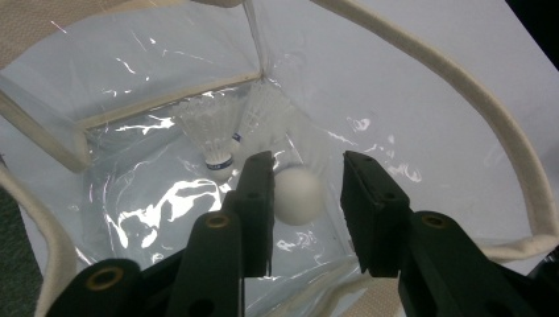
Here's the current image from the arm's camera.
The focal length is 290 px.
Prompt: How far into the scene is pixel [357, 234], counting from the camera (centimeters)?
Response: 8.8 cm

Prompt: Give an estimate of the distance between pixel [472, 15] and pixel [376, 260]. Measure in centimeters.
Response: 59.5 cm

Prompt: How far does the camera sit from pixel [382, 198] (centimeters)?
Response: 7.4 cm

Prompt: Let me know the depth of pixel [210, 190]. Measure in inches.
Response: 11.6 in

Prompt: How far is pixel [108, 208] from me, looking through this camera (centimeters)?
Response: 26.5 cm

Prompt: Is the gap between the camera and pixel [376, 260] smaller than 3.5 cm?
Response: no

